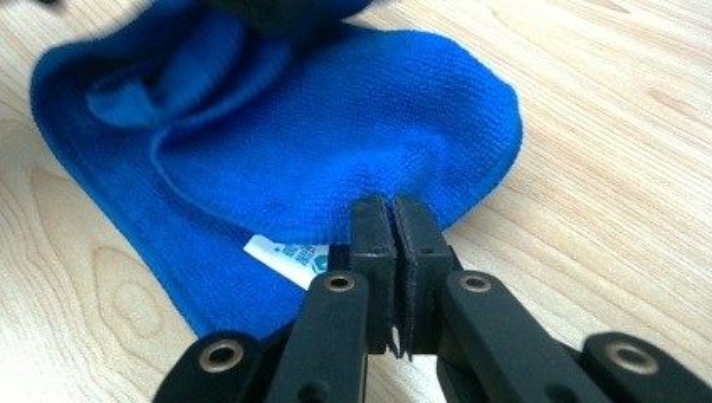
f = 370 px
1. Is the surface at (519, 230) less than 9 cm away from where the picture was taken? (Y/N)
N
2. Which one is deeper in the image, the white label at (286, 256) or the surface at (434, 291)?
The white label at (286, 256)
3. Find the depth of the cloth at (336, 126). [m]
0.137 m
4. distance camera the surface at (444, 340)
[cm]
7.1 cm
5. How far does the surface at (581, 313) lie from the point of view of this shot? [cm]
12.5 cm
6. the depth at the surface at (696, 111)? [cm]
16.7 cm
